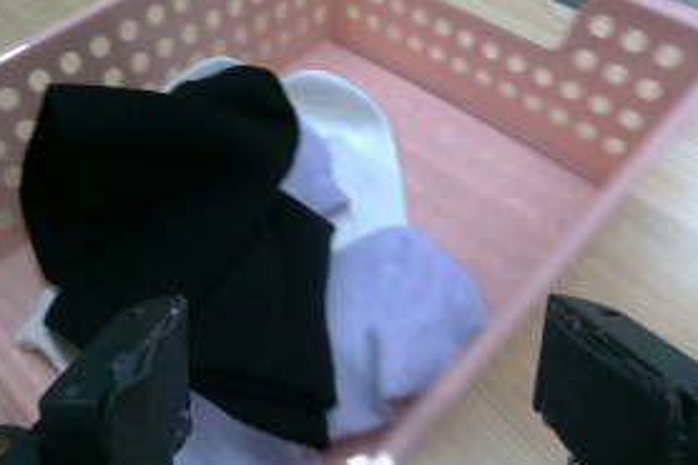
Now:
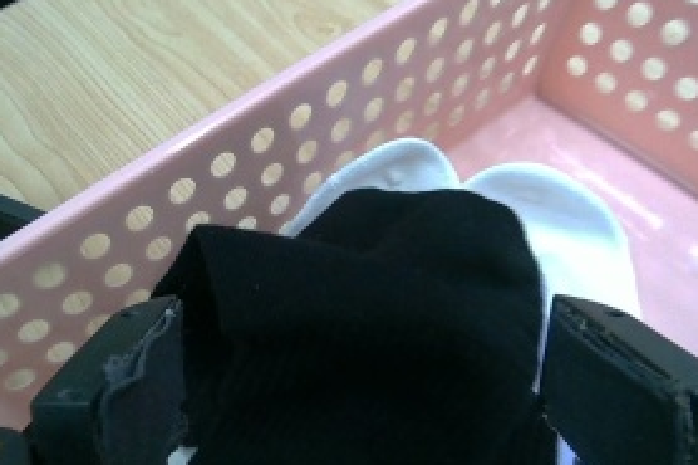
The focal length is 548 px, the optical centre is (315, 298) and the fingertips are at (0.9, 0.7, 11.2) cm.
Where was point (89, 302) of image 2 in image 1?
out of view
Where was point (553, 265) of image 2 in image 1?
[338, 144]
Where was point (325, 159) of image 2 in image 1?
[156, 71]
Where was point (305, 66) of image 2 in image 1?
out of view
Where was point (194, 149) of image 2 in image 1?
[45, 45]
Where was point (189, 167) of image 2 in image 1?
[43, 60]
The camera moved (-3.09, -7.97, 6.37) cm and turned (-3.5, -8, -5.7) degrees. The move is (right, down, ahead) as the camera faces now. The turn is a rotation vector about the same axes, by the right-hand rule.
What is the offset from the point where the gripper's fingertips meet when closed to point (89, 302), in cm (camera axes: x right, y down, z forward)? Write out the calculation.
Same point in image 1: out of view, so can't triangulate
Depth by eye ≈ 17.2 cm
Right of the camera = (x − centre x) × depth / focal length = (89 − 315) × 17.2 / 548 = -7.1 cm
Down from the camera = (y − centre y) × depth / focal length = (302 − 298) × 17.2 / 548 = 0.1 cm
From the fingertips = (right, down, depth) − fingertips = (-7.1, 0.1, 17.2) − (0.9, 0.7, 11.2) = (-8.0, -0.6, 6.0) cm
Would closing now pinch that exact spot? no
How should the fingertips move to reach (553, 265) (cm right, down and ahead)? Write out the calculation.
Same point in image 1: (338, 144)
Lens distortion: small
Corrected for the turn = (338, 144) rotated by (3.5, 8, 5.7) degrees = (434, 111)
Disparity in y = 111 − 265 = -154 px
Pixels from centre = 111 − 298 = -187 px
Depth = (focal length × move down − pixels from centre × move ahead) / disparity = (548 × (-7.97) − (-187) × 6.37) / (-154) = (-4367.56 − (-1191.19)) / (-154) = -3176.37 / (-154) = 20.6 cm
Right of the camera = (x − centre x) × depth / focal length = (553 − 315) × 20.6 / 548 = 8.9 cm
Down from the camera = (y − centre y) × depth / focal length = (265 − 298) × 20.6 / 548 = -1.2 cm
From the fingertips = (right, down, depth) − fingertips = (8.9, -1.2, 20.6) − (0.9, 0.7, 11.2) = (8.0, -1.9, 9.4) cm
Would closing now pinch that exact spot? no
